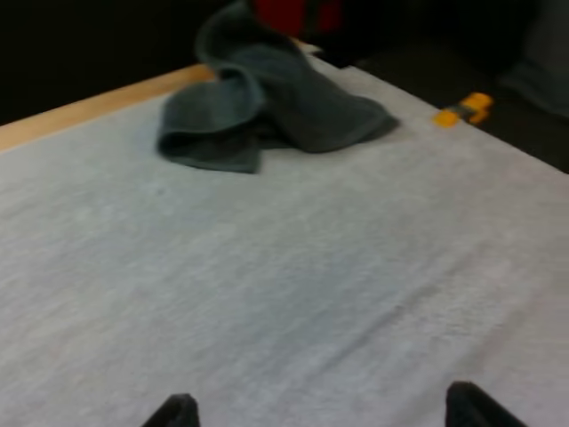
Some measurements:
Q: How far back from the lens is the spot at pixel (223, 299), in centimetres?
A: 43 centimetres
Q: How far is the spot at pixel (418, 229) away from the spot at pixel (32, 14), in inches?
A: 21 inches
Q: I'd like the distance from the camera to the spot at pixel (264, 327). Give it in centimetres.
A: 42 centimetres
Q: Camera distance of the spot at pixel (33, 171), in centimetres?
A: 53 centimetres
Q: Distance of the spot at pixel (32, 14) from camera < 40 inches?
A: Yes
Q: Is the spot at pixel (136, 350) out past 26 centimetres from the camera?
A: Yes
